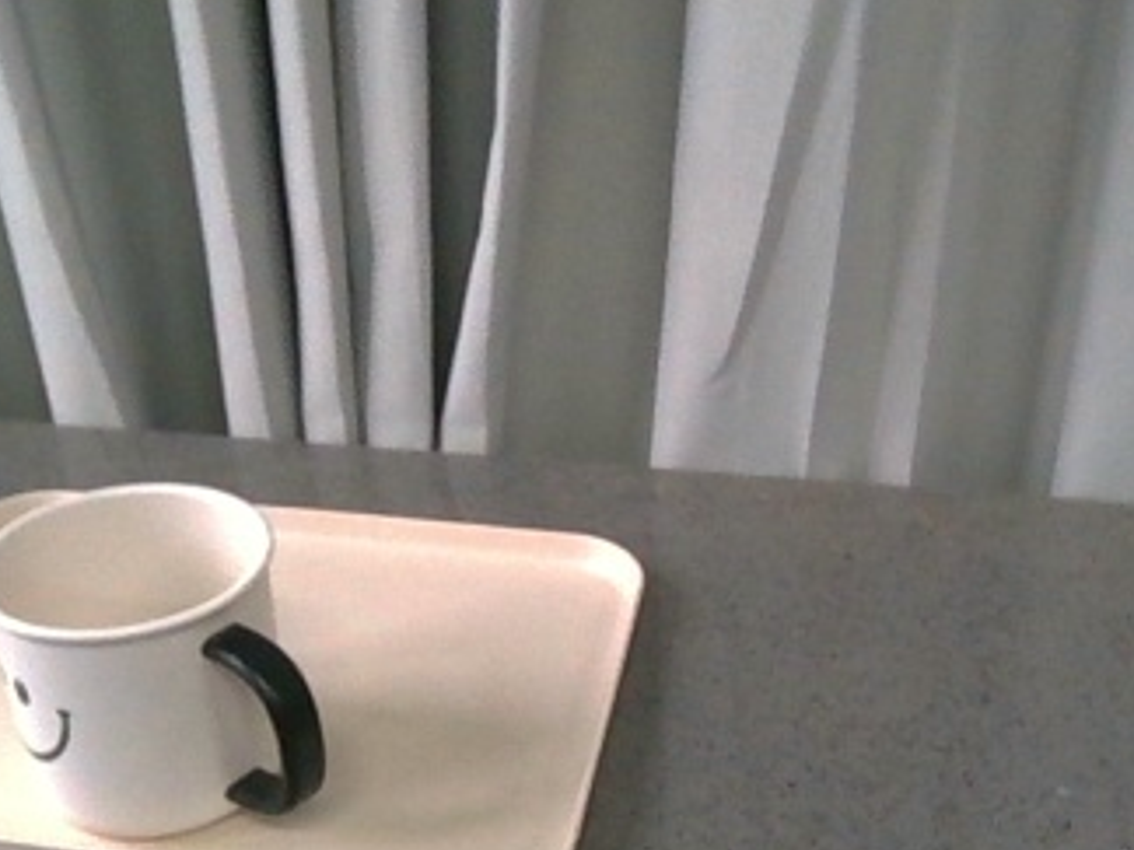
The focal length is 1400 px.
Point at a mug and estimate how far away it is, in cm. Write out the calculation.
Pixel: (120, 599)
Edges: (101, 492), (188, 827)
Apparent size = sqrt((188 - 101)^2 + (827 - 492)^2) = 346 px
True size: about 12.1 cm
Distance from the camera = focal length * true size / apparent size = 1400 * 12.1 / 346 = 49.0 cm
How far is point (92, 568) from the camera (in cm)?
48.8
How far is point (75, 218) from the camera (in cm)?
68.3
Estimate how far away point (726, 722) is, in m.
0.520
